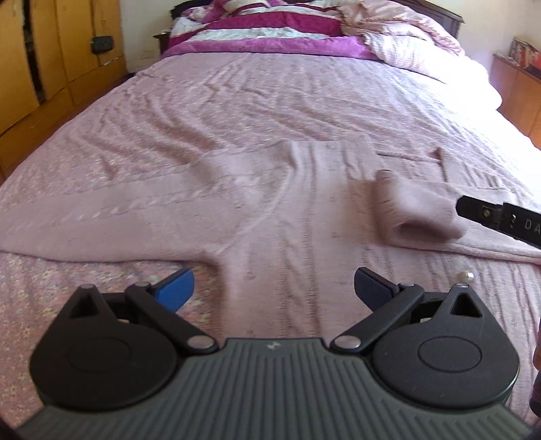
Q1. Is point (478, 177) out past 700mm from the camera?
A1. no

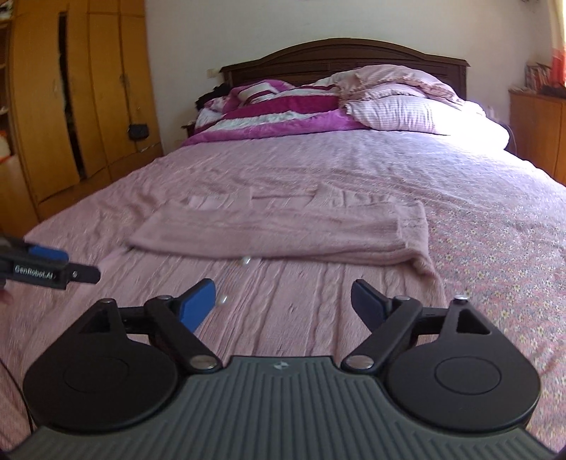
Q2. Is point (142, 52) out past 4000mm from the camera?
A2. no

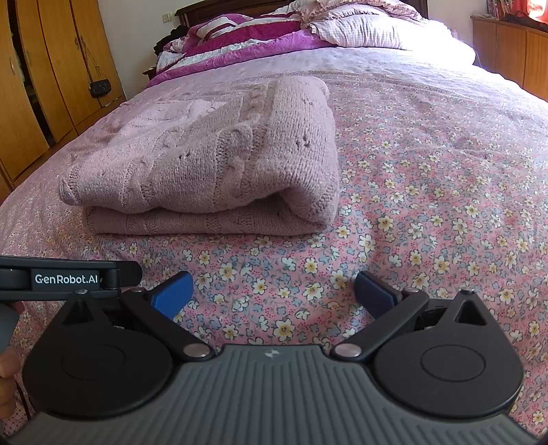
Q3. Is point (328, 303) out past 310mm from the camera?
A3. no

